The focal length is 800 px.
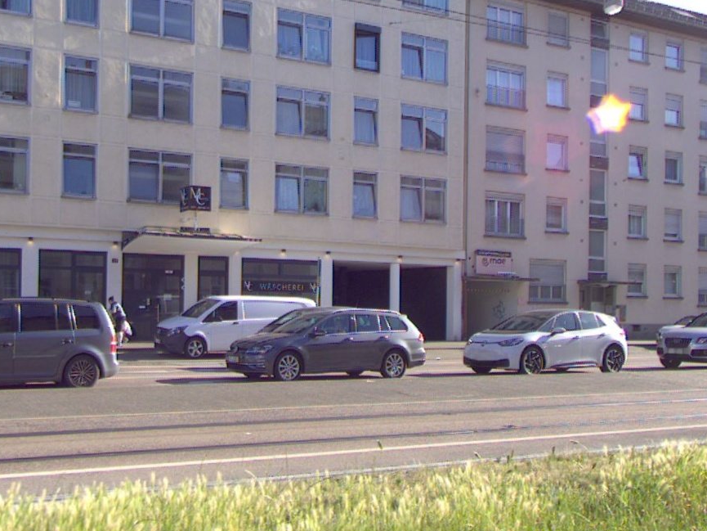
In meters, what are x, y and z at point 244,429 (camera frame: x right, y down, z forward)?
(-1.25, 1.80, 9.05)

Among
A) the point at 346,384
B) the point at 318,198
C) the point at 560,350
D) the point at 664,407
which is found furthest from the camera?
the point at 318,198

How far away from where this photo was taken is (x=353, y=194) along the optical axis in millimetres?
32669

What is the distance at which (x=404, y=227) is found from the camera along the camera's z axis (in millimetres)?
33343

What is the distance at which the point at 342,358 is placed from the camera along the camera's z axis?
56.3 feet

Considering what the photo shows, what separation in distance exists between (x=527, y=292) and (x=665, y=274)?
32.2 ft

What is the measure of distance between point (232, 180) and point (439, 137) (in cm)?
988

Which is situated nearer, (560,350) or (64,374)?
(64,374)

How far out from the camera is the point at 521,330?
764 inches

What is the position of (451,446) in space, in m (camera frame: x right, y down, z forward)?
(1.00, 1.82, 8.62)

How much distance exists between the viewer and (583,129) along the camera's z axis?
39885mm

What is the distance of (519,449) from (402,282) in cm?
2952

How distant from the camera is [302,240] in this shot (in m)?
31.0

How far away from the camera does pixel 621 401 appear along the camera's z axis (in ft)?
43.7

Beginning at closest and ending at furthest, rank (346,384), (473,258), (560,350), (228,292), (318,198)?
1. (346,384)
2. (560,350)
3. (228,292)
4. (318,198)
5. (473,258)

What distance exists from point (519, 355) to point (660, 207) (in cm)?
2676

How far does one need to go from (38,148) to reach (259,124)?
8.27 metres

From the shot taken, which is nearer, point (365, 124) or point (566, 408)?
point (566, 408)

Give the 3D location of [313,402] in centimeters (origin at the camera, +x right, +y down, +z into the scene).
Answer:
(-59, 191, 1167)

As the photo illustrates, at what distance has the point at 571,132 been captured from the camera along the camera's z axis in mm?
39519

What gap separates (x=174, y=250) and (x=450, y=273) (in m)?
12.6

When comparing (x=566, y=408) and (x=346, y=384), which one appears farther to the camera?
(x=346, y=384)

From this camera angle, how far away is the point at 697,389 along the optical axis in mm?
15610
